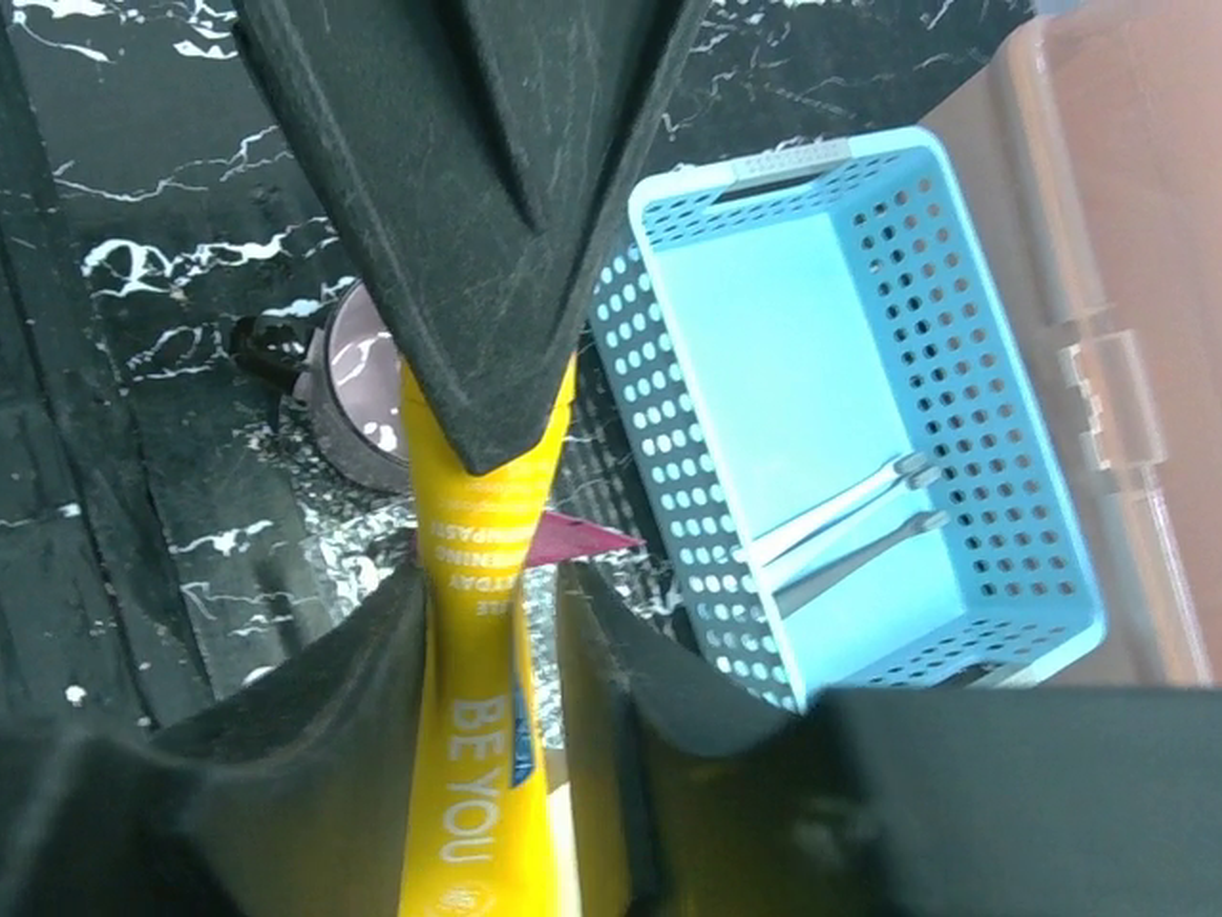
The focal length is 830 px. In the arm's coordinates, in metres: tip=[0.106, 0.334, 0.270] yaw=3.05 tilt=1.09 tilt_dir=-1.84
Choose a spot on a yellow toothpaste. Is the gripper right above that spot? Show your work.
Yellow toothpaste: pixel (480, 860)
Going straight down, the gripper lands at: (458, 564)
Gap right in the image ≈ 0.007 m
Gap up in the image ≈ -0.053 m
Image right, in the arm's axes = (cos(yaw), sin(yaw)) = (cos(3.05), sin(3.05)) = (-0.996, 0.091)
Image up, in the arm's axes = (-sin(yaw), cos(yaw)) = (-0.091, -0.996)
Move = gap right × image right + gap up × image up = 0.007 × (-0.996, 0.091) + (-0.053) × (-0.091, -0.996) = (-0.002, 0.053) m
Target = tip + move = (0.106, 0.334) + (-0.002, 0.053) = (0.104, 0.387) m
Length of the move = √((-0.002)² + 0.053²) = 0.053 m
Lined up (within 0.02 m)? 0.053 ≥ 0.02, so no
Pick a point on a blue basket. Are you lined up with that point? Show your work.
Blue basket: pixel (800, 329)
Going straight down, the gripper lands at: (458, 564)
Gap right in the image ≈ 0.289 m
Gap up in the image ≈ 0.165 m
Image right, in the arm's axes = (cos(yaw), sin(yaw)) = (cos(3.05), sin(3.05)) = (-0.996, 0.091)
Image up, in the arm's axes = (-sin(yaw), cos(yaw)) = (-0.091, -0.996)
Move = gap right × image right + gap up × image up = 0.289 × (-0.996, 0.091) + 0.165 × (-0.091, -0.996) = (-0.303, -0.138) m
Target = tip + move = (0.106, 0.334) + (-0.303, -0.138) = (-0.197, 0.196) m
Length of the move = √((-0.303)² + (-0.138)²) = 0.333 m
Lined up (within 0.02 m)? 0.333 ≥ 0.02, so no
